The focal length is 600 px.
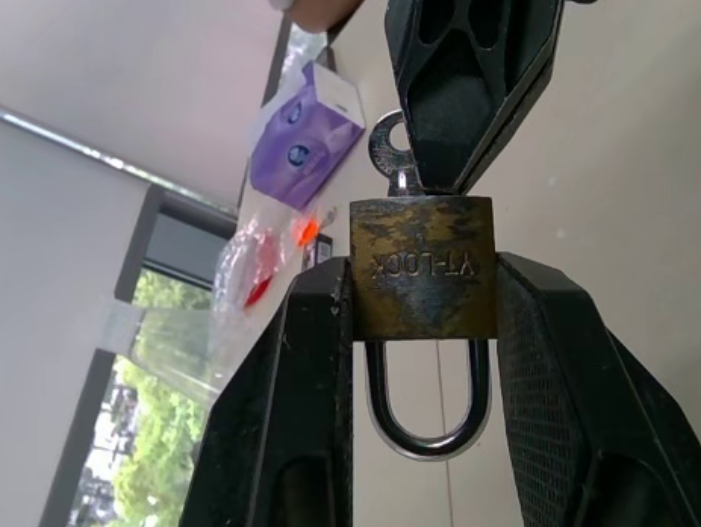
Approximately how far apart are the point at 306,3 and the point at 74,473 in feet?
2.378

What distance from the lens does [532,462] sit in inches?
2.98

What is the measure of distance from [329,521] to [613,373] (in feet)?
0.114

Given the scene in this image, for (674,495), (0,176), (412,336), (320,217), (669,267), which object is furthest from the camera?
(0,176)

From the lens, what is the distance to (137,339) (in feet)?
1.728

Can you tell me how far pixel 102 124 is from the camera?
0.917 meters

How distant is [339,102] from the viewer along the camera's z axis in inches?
20.63

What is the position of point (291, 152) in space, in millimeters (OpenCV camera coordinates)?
(-53, -101, 539)

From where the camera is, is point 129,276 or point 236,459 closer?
point 236,459

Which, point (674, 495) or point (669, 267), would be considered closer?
point (674, 495)

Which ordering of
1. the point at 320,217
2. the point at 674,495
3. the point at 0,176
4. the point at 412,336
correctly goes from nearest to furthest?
the point at 674,495 < the point at 412,336 < the point at 320,217 < the point at 0,176

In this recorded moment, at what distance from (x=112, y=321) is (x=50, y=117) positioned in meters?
0.503

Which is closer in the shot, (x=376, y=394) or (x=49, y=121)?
(x=376, y=394)

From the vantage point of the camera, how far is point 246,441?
0.064 metres

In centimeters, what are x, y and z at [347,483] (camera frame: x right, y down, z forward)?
(0.0, 2.4, 6.6)

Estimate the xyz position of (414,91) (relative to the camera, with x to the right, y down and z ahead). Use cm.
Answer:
(1.1, -3.0, 10.1)

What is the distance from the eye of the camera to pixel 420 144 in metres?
0.105

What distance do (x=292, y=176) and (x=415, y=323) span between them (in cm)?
47.2

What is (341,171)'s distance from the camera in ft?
1.762

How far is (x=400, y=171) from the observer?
108mm

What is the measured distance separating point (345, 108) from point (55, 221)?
21.65 inches

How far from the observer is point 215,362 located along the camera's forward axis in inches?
20.78
